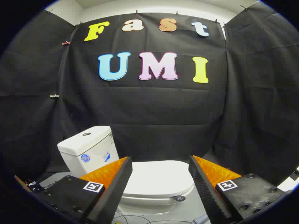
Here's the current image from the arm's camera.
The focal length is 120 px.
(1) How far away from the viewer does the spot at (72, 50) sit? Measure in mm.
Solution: 924 mm.
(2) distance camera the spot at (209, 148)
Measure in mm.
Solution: 1144 mm.
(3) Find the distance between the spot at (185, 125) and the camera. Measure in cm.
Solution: 107.1 cm.
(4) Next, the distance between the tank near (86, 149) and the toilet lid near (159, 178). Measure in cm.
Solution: 37.2 cm.
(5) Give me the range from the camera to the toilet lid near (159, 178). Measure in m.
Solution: 0.490 m.
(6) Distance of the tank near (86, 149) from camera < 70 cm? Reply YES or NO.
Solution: YES.
